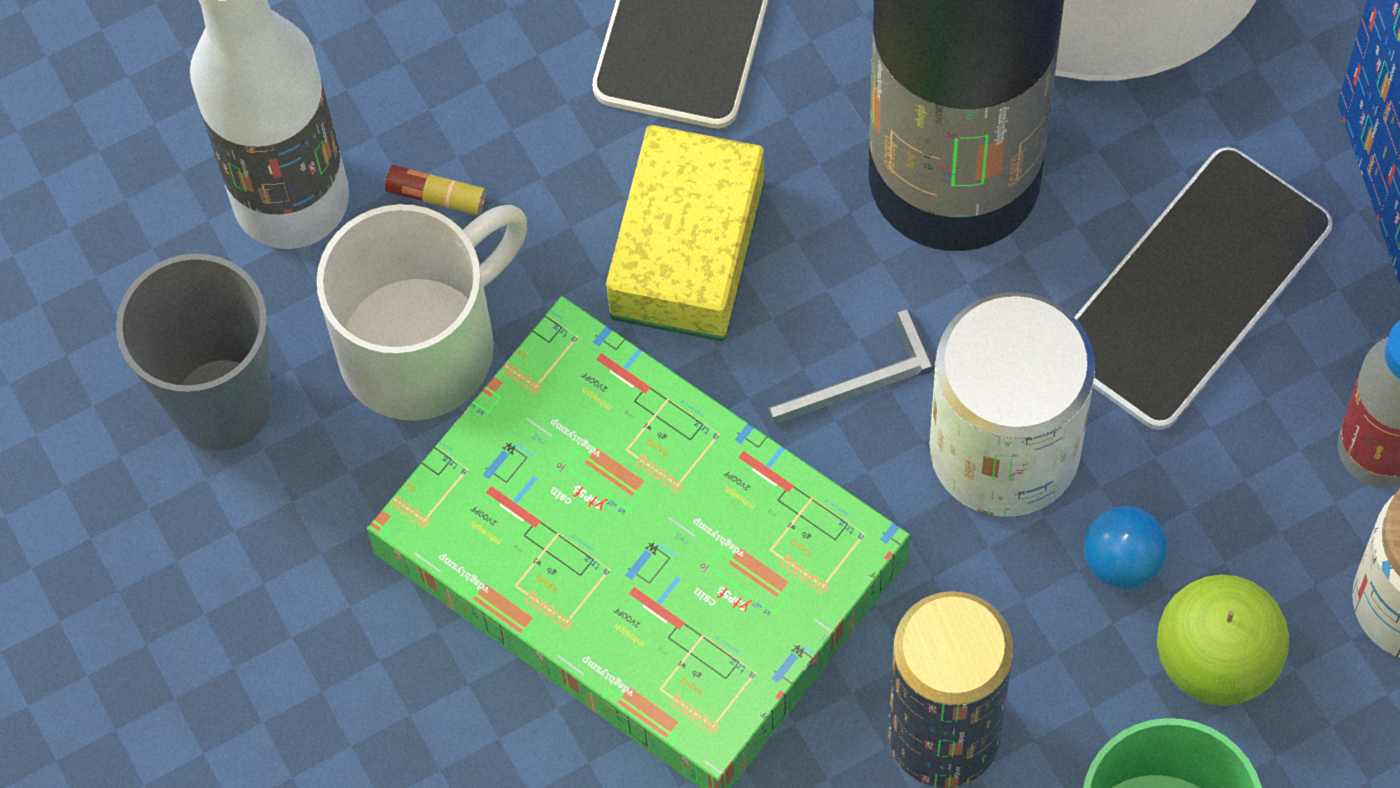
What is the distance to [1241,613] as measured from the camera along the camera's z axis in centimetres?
173.6

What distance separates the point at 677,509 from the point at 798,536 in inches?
2.35

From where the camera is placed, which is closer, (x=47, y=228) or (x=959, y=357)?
(x=959, y=357)

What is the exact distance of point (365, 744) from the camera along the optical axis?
1782 mm

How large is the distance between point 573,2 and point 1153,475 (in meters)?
0.394

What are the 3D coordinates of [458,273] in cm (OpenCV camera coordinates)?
(-12.0, -6.0, 184.6)

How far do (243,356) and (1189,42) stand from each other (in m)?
0.504

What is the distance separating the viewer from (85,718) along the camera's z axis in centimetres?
179.1

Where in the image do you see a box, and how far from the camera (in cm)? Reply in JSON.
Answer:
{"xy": [640, 546], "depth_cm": 177.9}

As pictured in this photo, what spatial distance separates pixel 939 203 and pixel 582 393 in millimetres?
199

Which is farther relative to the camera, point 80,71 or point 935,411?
point 80,71

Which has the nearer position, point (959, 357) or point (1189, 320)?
point (959, 357)

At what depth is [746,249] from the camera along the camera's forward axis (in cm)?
186.8

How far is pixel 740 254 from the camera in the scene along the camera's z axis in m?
1.846

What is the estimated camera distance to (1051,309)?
1.740 metres

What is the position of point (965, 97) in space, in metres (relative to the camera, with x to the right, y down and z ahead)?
(0.123, -0.137, 1.721)

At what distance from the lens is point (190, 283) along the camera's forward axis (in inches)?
70.58

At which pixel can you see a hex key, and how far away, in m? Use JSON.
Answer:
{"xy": [867, 380], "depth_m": 1.839}

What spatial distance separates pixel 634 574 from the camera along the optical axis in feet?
5.818
